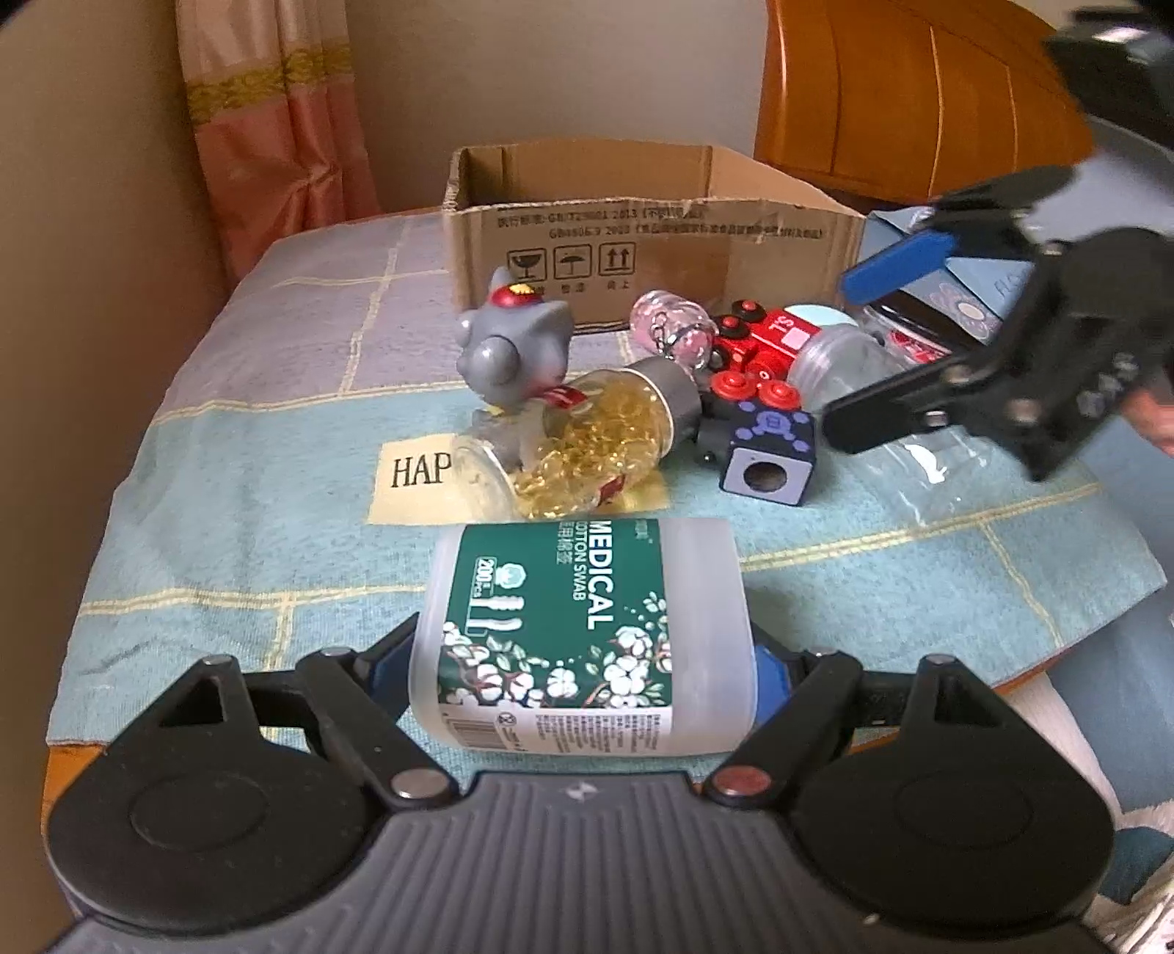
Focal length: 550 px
Query: From the camera's point of view, is the pink bottle or the wooden headboard farther away?
1. the pink bottle
2. the wooden headboard
Result: 2
Query: 2 centimeters wide hole, the green label pass or not
1. Yes
2. No
Result: 2
Query: Would you say the curtain or the red toy truck is farther from the camera?
1. the red toy truck
2. the curtain
Result: 2
Query: What is the depth value of the dark blue cube?
1. 19.8 centimeters
2. 9.5 centimeters
3. 4.6 centimeters
4. 2.2 centimeters
Result: 1
Query: Estimate the distance that separates the dark blue cube located at [767, 454] and the curtain located at [272, 132].
1. 69.5 centimeters
2. 147.0 centimeters
3. 15.5 centimeters
4. 32.9 centimeters
Result: 1
Query: What's the distance between the pink bottle located at [671, 332] and the grey figurine located at [513, 345]?
1. 4.7 centimeters
2. 9.5 centimeters
Result: 2
Query: how far away is the blue checked cloth located at [243, 528] from the red toy truck located at [764, 343]
1. 112.9 centimeters
2. 53.9 centimeters
3. 25.7 centimeters
4. 12.3 centimeters
Result: 3
